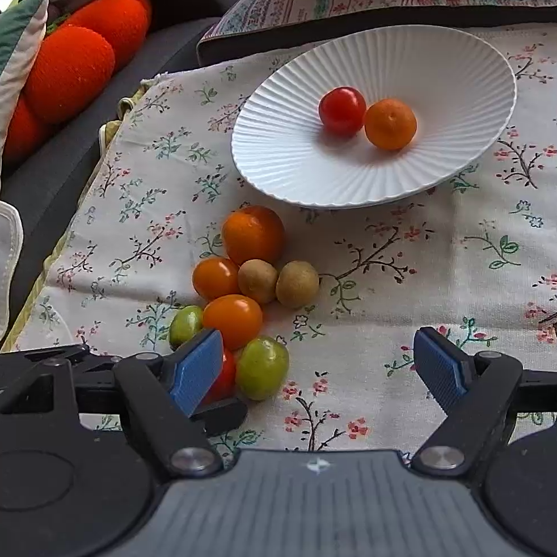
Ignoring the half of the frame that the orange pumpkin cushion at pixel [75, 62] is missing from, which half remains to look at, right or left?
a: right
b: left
b
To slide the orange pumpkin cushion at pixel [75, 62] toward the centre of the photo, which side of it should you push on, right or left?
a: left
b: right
a
